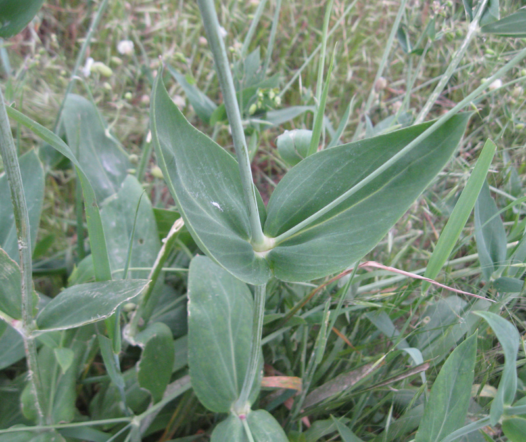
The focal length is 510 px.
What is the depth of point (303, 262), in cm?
17.5
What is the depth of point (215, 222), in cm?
17.3
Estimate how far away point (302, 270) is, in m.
0.17
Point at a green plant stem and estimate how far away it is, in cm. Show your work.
Pixel: (253, 347)
Endpoints: (244, 412), (263, 284)
Size in the image = √((263 - 244)² + (412 - 284)²) = 129 px
True size ≈ 4.8 cm
Depth = focal length · true size / size in the image = 510 · 4.8 / 129 = 19.0 cm
